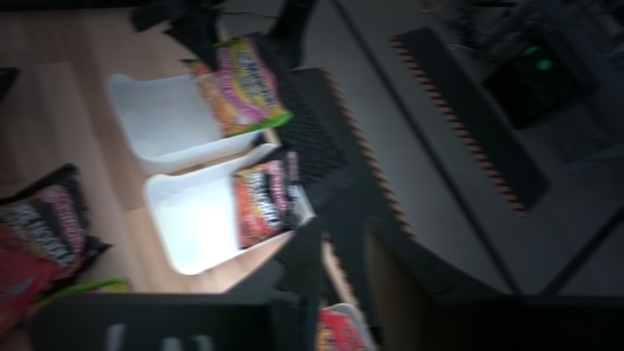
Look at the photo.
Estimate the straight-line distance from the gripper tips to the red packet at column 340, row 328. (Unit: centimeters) 33.9 centimeters.
